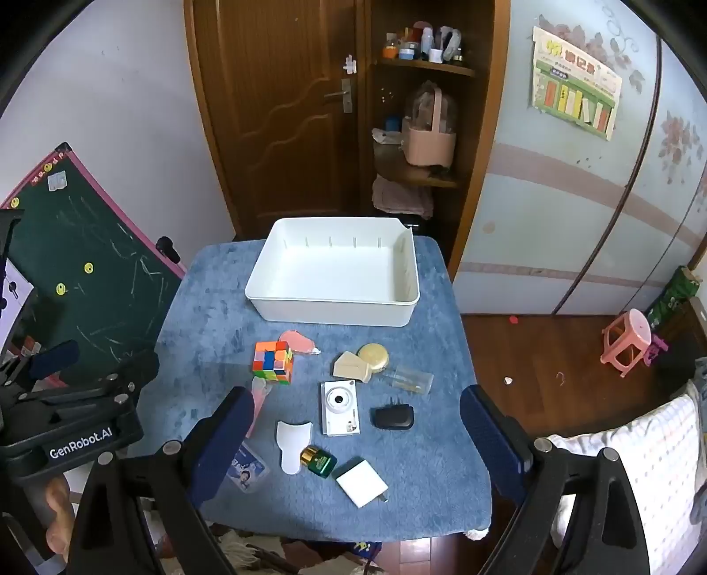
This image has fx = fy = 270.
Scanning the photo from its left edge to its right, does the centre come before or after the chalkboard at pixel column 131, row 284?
after
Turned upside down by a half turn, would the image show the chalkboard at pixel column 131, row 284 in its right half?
yes
